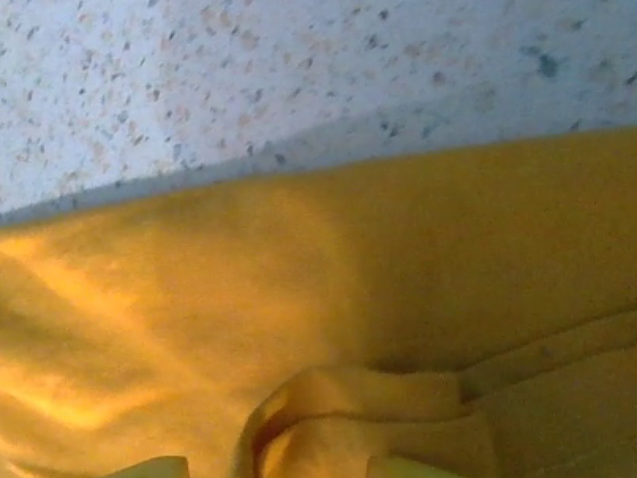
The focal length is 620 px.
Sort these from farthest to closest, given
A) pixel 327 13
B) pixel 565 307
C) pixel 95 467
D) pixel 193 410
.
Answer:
pixel 95 467, pixel 193 410, pixel 327 13, pixel 565 307

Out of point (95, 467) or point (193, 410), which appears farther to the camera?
point (95, 467)

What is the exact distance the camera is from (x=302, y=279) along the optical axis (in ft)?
0.424

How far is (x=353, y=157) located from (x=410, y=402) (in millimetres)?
50

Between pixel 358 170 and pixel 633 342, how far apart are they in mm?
56

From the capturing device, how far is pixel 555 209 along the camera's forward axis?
10.3 centimetres

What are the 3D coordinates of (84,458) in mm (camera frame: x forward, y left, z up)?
(175, 69, -65)

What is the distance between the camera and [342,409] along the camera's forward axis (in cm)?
11.3

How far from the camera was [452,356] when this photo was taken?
117 millimetres

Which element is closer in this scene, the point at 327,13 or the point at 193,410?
the point at 327,13

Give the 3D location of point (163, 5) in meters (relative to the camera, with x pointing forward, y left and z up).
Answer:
(0.154, 0.039, 0.058)

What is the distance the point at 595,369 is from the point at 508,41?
0.058 meters

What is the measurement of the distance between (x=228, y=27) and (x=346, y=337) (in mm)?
76

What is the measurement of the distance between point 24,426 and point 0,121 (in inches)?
3.90

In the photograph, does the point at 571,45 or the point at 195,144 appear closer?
the point at 571,45

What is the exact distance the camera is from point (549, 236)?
10.4 cm

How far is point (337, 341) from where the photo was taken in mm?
128

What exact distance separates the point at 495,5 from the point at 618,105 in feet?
0.091

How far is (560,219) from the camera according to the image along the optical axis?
10.3 centimetres

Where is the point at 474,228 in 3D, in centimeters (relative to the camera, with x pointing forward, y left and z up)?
(11.0, -2.7, 0.2)

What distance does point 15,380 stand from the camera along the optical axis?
18.4cm

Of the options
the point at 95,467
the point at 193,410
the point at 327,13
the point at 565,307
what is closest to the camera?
the point at 565,307

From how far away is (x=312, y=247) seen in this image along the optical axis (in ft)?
0.416
